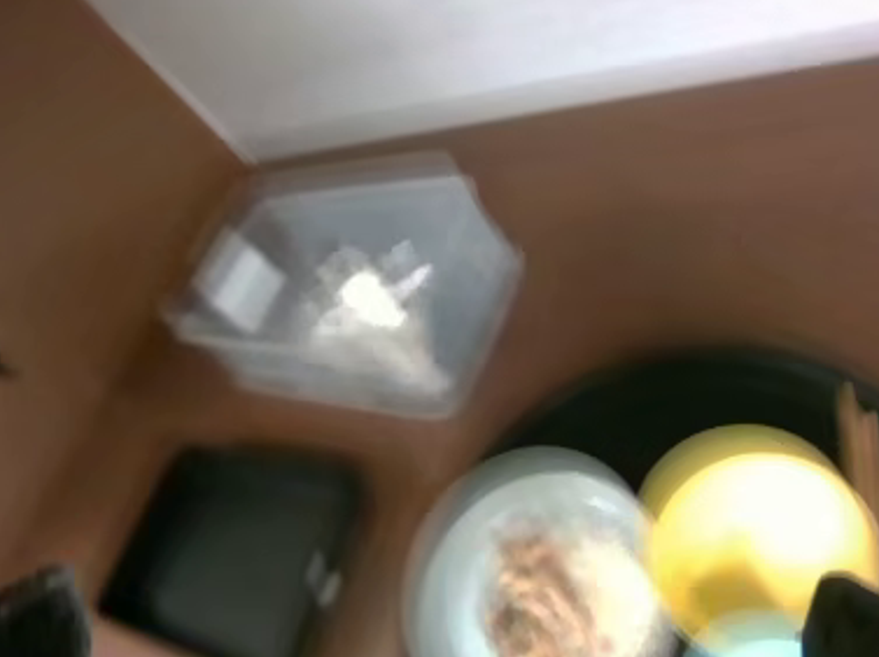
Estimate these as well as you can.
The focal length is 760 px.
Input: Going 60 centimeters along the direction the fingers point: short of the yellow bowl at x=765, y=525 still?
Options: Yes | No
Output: No
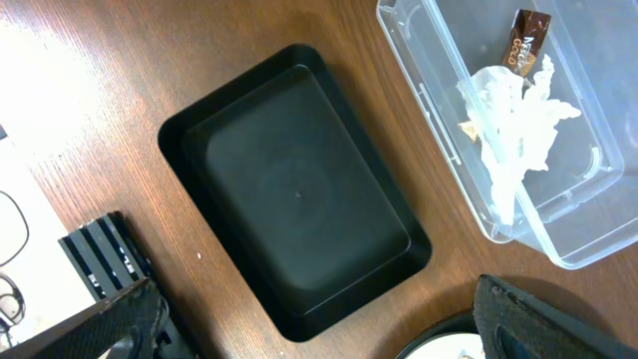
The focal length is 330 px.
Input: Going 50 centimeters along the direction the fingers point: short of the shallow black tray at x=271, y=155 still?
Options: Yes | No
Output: No
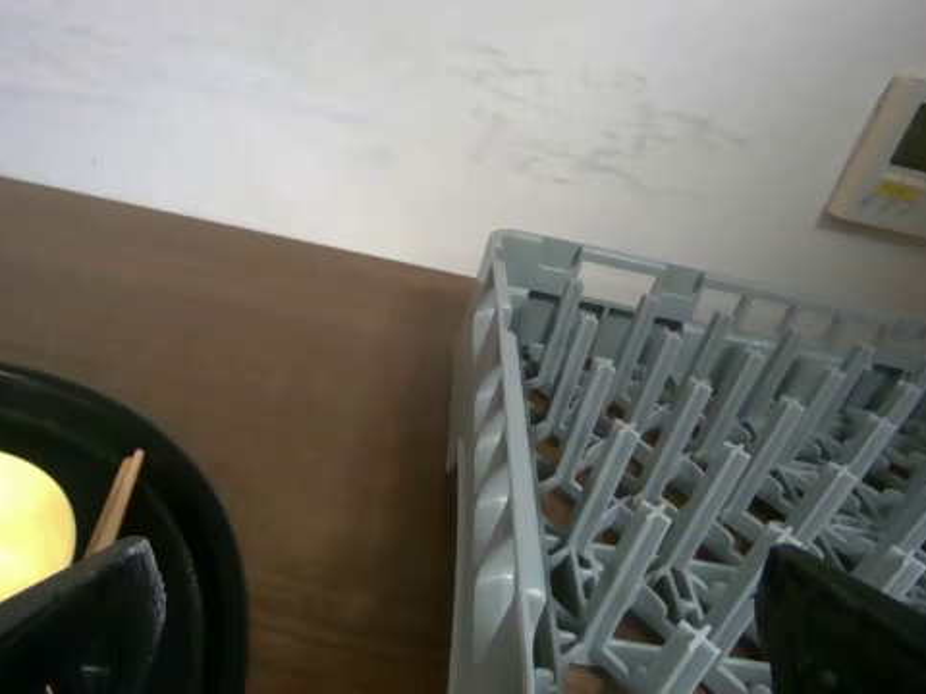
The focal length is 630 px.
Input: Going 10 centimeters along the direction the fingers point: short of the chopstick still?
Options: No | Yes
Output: Yes
